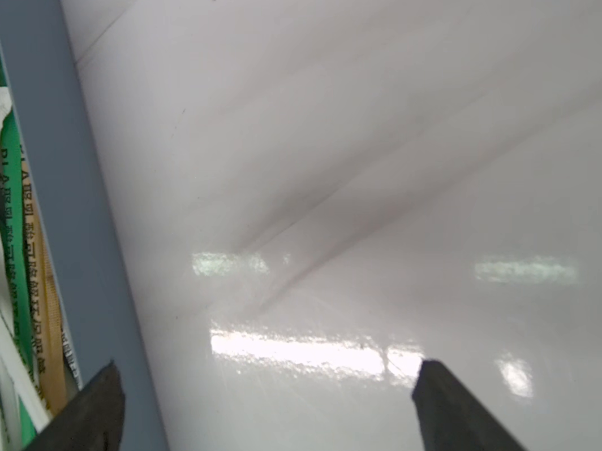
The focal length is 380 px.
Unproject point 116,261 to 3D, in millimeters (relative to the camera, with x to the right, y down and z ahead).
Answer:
(-80, 14, 159)

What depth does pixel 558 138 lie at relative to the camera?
0.404 ft

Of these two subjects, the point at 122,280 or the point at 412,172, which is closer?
the point at 412,172

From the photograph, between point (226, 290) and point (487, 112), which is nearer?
point (487, 112)

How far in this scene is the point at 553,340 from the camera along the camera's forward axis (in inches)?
5.28

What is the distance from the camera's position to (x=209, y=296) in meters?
0.158

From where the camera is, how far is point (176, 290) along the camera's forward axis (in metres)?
0.162

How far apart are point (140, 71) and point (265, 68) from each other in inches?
2.16

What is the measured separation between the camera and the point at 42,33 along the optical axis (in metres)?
0.136

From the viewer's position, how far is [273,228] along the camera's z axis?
148mm

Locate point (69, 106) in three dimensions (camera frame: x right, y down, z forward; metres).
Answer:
(-0.096, -0.046, 0.145)

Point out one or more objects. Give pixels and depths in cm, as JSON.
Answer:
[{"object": "tray", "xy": [90, 206], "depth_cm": 14.8}]

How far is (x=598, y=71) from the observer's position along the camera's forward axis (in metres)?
0.118

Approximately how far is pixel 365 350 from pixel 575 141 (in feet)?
0.308

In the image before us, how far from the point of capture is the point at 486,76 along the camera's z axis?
0.407 ft

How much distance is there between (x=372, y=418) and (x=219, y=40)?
0.477ft

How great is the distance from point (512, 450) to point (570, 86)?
99 millimetres
